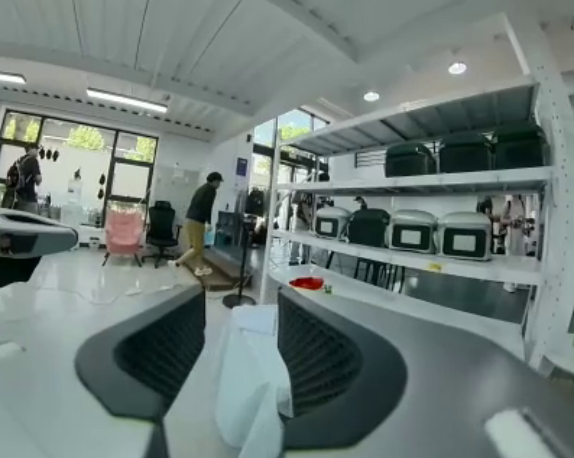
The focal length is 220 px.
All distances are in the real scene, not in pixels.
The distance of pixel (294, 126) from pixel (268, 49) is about 5.03m.
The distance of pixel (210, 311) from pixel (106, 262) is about 2.14m.
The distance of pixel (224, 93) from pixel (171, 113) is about 1.51m.
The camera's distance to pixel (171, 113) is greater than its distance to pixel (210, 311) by 0.98m.
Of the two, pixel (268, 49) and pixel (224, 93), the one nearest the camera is pixel (268, 49).
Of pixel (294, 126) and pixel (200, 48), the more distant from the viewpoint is pixel (294, 126).
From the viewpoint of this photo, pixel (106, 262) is 2.89m away.
